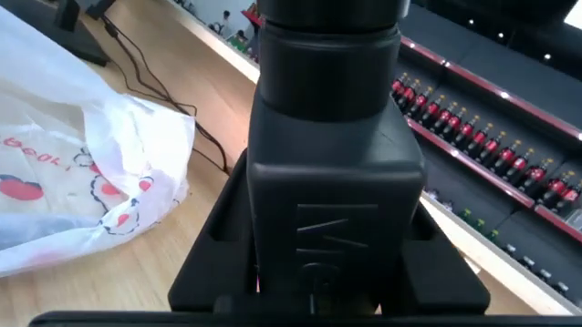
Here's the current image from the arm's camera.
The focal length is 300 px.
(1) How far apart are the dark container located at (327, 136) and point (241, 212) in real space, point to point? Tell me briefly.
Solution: Going straight from the dark container located at (327, 136) to point (241, 212) covers 4.0 cm.
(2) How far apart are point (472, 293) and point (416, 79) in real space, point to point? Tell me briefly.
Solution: Going straight from point (472, 293) to point (416, 79) covers 205.4 cm.
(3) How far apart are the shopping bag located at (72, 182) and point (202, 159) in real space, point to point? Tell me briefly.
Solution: Going straight from the shopping bag located at (72, 182) to point (202, 159) covers 22.9 cm.
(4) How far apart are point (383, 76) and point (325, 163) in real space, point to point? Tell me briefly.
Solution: Going straight from point (383, 76) to point (325, 163) covers 2.5 cm.
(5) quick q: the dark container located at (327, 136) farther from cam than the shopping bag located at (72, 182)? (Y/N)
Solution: N
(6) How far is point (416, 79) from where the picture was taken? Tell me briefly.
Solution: From the viewpoint of this photo, point (416, 79) is 189.1 cm away.
